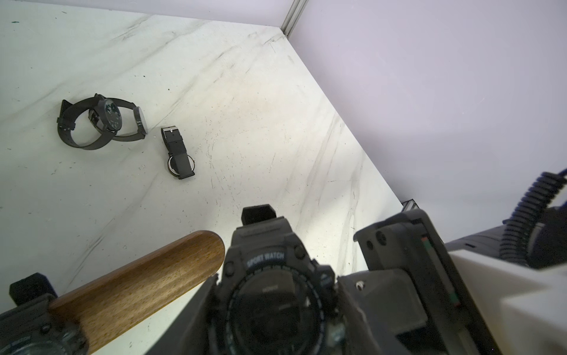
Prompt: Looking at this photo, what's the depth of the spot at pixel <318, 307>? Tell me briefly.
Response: The depth of the spot at pixel <318, 307> is 7.8 cm.

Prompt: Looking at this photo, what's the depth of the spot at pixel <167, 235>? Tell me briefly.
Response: The depth of the spot at pixel <167, 235> is 28.6 cm.

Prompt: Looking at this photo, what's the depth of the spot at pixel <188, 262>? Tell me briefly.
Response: The depth of the spot at pixel <188, 262> is 21.2 cm.

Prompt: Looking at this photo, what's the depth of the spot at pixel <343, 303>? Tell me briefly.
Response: The depth of the spot at pixel <343, 303> is 7.6 cm.

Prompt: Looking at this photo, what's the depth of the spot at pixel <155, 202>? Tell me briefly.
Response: The depth of the spot at pixel <155, 202> is 29.5 cm.

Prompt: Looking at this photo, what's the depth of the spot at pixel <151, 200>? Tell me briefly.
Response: The depth of the spot at pixel <151, 200> is 29.4 cm.

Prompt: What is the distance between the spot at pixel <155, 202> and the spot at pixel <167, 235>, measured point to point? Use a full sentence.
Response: The estimated distance from the spot at pixel <167, 235> to the spot at pixel <155, 202> is 5.0 cm.

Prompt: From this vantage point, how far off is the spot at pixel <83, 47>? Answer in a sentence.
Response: The distance between the camera and the spot at pixel <83, 47> comes out to 33.4 cm.

